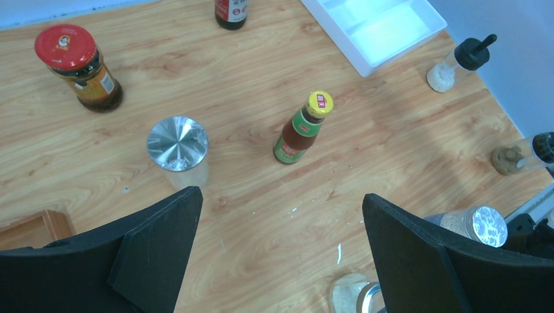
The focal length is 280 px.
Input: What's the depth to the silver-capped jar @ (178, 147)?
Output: Maybe 32.4 centimeters.
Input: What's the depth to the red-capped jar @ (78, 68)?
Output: Maybe 35.9 centimeters.
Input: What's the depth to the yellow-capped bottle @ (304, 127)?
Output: Maybe 38.0 centimeters.
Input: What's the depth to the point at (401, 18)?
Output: Maybe 69.7 centimeters.
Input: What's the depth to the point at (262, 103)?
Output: Maybe 54.0 centimeters.
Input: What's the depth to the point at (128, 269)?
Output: Maybe 8.1 centimeters.
